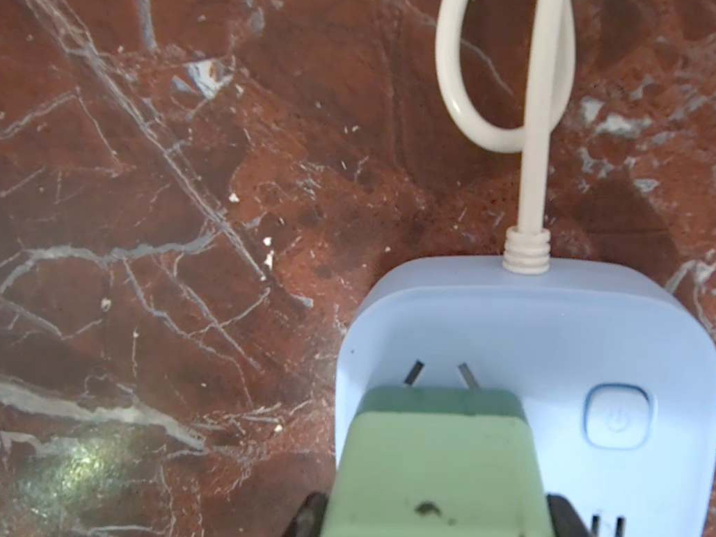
I need the actual distance from pixel (374, 25) to pixel (136, 529), not the on-screen one. Tell me briefly. 7.5 inches or so.
depth from camera for pixel (136, 529)
Tell me briefly. Roughly 7.8 inches from the viewpoint.
What's the z-distance of pixel (273, 450) from the camera? Answer in a sentence. It's roughly 6.8 inches from the lens.
How do pixel (259, 154) and pixel (255, 499) compare, which is closer to the camera? Answer in a sentence. Pretty sure it's pixel (259, 154).
Taking depth into account, what's the distance between pixel (289, 443) and pixel (715, 123)? Tell me briefly. About 6.4 inches, straight-line.
